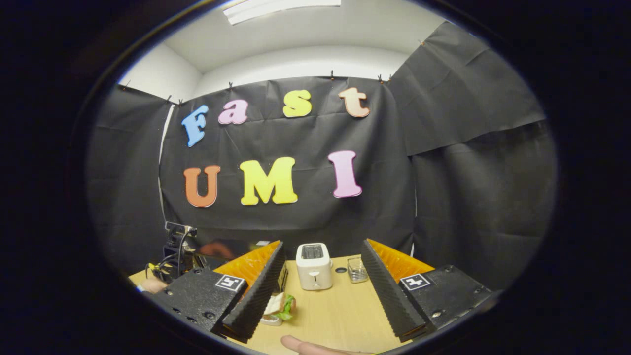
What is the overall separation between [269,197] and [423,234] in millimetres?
968

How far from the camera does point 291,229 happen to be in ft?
2.930

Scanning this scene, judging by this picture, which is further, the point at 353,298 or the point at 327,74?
the point at 327,74

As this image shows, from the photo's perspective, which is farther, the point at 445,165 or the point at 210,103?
the point at 210,103

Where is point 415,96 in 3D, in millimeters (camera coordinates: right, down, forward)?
(597, -581, 693)

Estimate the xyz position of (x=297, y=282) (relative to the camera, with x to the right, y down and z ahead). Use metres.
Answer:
(-0.092, 0.513, 0.568)

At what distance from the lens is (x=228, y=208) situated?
0.877 m

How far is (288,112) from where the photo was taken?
95.5 cm

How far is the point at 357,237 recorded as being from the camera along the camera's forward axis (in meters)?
0.894

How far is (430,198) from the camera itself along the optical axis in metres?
0.715

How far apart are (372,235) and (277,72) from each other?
162.0 centimetres

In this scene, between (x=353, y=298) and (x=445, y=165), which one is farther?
(x=445, y=165)

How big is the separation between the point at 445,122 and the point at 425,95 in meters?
0.241

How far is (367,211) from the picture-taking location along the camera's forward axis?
35.77 inches

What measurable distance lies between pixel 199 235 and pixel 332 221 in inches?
36.28

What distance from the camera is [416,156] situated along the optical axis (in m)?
0.818

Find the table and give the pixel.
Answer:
[340, 315]

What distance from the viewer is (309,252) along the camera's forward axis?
606 millimetres
